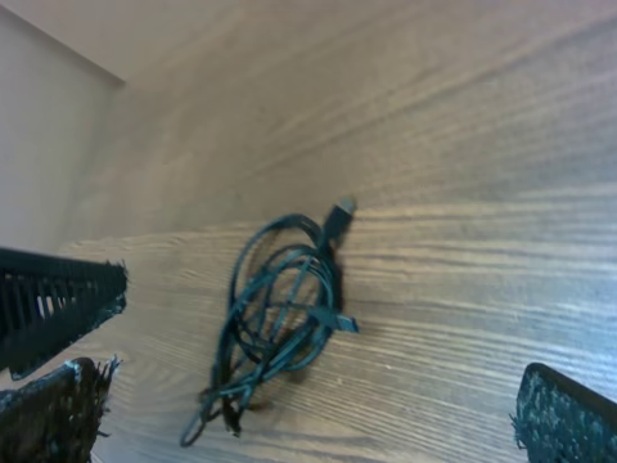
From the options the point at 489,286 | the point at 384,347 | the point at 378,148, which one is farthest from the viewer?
the point at 378,148

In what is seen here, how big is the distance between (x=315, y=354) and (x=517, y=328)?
0.150 meters

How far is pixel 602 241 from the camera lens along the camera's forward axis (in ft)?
0.715

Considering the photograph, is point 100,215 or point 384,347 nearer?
point 384,347

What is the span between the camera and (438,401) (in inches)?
9.83

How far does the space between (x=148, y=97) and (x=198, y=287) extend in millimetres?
508

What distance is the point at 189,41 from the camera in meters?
0.756

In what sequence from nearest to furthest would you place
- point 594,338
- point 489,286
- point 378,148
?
point 594,338
point 489,286
point 378,148

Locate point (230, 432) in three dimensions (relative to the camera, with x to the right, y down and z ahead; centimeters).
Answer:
(-6.5, 17.0, 35.4)

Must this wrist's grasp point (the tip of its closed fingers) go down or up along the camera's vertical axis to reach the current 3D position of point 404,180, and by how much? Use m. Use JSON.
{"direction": "up", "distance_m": 0.074}

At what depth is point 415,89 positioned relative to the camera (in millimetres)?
343

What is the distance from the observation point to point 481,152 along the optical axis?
0.283 meters

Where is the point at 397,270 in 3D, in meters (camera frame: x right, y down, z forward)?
(0.065, 0.028, 0.299)

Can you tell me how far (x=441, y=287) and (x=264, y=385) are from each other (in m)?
0.175

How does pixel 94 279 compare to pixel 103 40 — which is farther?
pixel 103 40

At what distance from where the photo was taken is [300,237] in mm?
380

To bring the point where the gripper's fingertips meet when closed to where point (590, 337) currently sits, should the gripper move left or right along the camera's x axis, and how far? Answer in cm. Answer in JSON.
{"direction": "right", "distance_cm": 14.2}

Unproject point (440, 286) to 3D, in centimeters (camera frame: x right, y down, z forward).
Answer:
(8.7, 3.6, 27.3)

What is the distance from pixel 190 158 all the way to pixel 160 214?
91 millimetres

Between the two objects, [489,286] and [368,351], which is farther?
[368,351]

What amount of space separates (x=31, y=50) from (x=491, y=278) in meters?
1.015

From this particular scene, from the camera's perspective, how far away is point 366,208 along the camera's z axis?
1.108 ft

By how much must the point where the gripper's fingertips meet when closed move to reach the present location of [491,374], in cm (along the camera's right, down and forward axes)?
(10.3, 4.7, 14.0)

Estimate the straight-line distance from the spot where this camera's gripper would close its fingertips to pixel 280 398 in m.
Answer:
0.261

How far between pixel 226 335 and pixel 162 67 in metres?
0.636

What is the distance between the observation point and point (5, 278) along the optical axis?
197 millimetres

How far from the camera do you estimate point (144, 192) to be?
66.5cm
